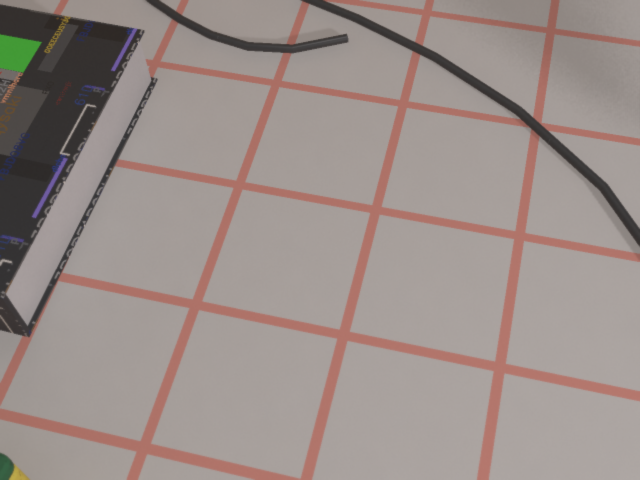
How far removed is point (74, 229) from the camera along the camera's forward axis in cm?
31.5

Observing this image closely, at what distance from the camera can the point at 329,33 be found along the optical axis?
36.5 cm

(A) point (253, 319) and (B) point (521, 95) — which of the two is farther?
(B) point (521, 95)

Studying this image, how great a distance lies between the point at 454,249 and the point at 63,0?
204 millimetres

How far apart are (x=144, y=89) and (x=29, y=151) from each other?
62 mm

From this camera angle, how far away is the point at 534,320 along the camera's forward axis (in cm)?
29.1

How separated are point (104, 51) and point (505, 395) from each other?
0.615ft

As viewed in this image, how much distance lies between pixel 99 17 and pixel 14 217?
12.3cm

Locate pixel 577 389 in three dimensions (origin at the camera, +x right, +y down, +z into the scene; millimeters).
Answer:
(80, 47, 278)

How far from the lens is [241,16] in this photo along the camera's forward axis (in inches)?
14.67

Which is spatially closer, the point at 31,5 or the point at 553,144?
the point at 553,144

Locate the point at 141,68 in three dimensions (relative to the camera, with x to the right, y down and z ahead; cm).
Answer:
(-6.9, -6.6, 34.2)

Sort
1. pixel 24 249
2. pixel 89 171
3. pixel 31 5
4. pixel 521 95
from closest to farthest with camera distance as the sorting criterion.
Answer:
1. pixel 24 249
2. pixel 89 171
3. pixel 521 95
4. pixel 31 5

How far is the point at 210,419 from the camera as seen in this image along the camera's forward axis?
27.7cm

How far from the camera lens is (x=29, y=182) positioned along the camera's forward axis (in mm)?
295

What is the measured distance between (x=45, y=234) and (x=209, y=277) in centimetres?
5.6

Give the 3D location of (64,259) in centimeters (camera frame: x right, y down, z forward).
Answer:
(-8.9, 0.7, 30.9)

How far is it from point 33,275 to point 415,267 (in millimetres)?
127

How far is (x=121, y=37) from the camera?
330mm

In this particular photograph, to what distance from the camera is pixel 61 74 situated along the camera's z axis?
321 millimetres

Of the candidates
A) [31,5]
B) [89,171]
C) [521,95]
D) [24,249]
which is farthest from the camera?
[31,5]

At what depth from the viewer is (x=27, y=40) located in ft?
1.086
